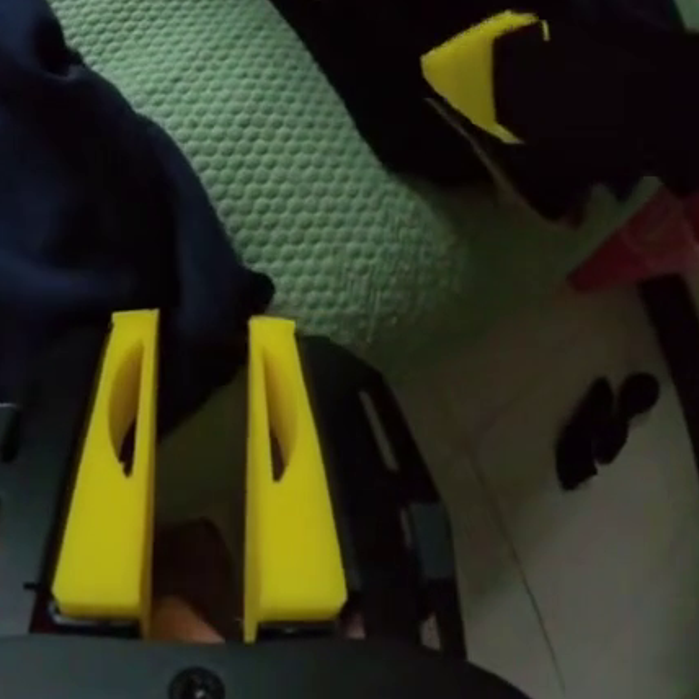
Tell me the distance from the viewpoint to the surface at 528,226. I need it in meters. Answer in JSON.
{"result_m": 0.26}
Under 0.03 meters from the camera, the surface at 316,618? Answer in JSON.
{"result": false}
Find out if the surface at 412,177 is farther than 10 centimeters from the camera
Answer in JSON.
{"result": true}
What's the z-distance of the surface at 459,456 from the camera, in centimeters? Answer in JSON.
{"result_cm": 84}
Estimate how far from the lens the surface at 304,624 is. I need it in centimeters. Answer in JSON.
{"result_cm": 6}
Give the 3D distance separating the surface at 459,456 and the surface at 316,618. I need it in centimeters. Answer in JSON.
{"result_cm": 82}
